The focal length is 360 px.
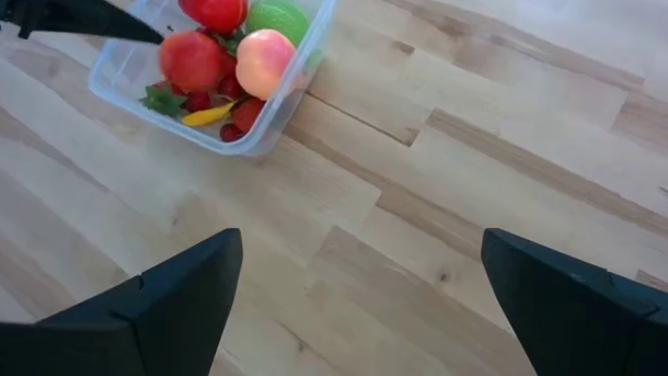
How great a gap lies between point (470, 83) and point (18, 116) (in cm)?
46.7

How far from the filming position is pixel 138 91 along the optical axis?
36.0 cm

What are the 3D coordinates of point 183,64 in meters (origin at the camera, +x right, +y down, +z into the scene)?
(-0.130, -0.107, 0.308)

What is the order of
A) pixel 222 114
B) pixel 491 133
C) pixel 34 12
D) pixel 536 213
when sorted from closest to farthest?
pixel 34 12 < pixel 536 213 < pixel 491 133 < pixel 222 114

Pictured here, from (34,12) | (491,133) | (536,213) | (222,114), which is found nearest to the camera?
(34,12)

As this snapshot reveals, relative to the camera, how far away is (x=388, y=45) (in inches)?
13.05

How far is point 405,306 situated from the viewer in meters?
0.269

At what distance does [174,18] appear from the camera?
13.20 inches

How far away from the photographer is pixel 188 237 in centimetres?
31.4

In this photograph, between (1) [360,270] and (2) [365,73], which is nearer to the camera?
(1) [360,270]

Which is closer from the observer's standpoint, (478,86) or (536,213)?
(536,213)

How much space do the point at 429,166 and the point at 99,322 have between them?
26.8cm

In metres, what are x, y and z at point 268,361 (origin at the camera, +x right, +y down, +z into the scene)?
(-0.050, 0.133, 0.275)

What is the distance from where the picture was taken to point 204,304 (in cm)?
8.1

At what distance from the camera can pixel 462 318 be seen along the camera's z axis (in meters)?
0.260

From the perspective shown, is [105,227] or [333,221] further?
[105,227]

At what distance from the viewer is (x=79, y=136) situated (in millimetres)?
362

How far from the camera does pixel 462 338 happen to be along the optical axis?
25.7cm

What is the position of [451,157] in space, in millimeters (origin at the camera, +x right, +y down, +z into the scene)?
(97, -25, 293)

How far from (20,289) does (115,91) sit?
201 mm

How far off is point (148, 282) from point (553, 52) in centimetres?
35.2

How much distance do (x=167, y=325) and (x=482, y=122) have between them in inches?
11.39
